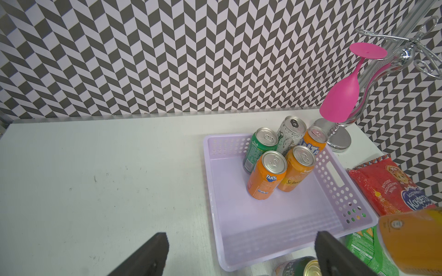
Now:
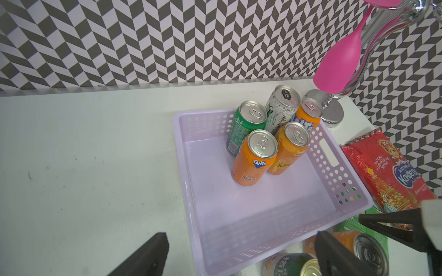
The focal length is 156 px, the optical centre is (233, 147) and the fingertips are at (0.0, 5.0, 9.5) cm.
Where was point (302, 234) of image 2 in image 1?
[308, 242]
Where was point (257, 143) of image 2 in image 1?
[270, 162]
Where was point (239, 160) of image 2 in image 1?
[254, 175]
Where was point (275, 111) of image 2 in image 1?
[285, 136]
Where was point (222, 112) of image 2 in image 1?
[241, 136]
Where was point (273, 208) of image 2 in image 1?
[283, 221]
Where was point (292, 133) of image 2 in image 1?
[299, 154]
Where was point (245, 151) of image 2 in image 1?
[259, 167]
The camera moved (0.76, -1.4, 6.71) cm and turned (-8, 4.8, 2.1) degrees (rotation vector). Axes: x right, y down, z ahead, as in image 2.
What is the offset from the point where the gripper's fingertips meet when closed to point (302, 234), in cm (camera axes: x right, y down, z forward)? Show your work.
Match in image 1: (308, 242)
Lens distortion: small
Corrected for the turn = (308, 242) rotated by (8, -4.8, -2.1) degrees = (291, 209)
Shift in y = 209 - 234 = -25 px
Pixels from centre = 209 - 147 = 62 px
Depth = (focal length · move down - pixels from centre · move ahead) / shift = (156 · (-1.4) - 62 · 6.71) / (-25) = (-218.4 - 416.02) / (-25) = -634.42 / (-25) = 25.4 cm
Right of the camera ≈ 11.2 cm
Down from the camera ≈ 13.3 cm
Offset = (right, down, depth) - fingertips = (11.2, 13.3, 25.4) - (0.0, 5.0, 9.5) = (11.2, 8.3, 15.9) cm
Between the fingers? no
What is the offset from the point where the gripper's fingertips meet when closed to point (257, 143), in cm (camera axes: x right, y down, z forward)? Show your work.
Match in image 1: (270, 162)
Lens distortion: small
Corrected for the turn = (270, 162) rotated by (8, -4.8, -2.1) degrees = (256, 139)
Shift in y = 139 - 143 = -4 px, too small to triangulate
Depth by eye ≈ 26.3 cm
Right of the camera ≈ 4.2 cm
Down from the camera ≈ -0.6 cm
Offset = (right, down, depth) - fingertips = (4.2, -0.6, 26.3) - (0.0, 5.0, 9.5) = (4.2, -5.6, 16.8) cm
Between the fingers? no
